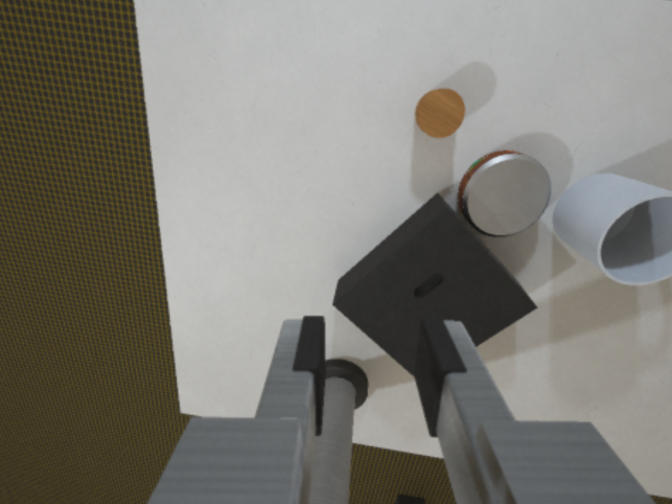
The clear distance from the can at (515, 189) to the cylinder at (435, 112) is 1.7 inches.
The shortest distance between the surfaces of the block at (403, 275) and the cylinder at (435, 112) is 2.4 inches.
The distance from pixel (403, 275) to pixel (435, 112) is 6.2 inches.
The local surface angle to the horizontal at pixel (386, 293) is 0°.
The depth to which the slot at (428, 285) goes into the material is 0.3 inches.
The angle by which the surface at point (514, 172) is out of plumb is 90°.
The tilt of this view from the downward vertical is 23°.
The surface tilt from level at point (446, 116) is 0°.
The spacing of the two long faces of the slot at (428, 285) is 0.5 inches.
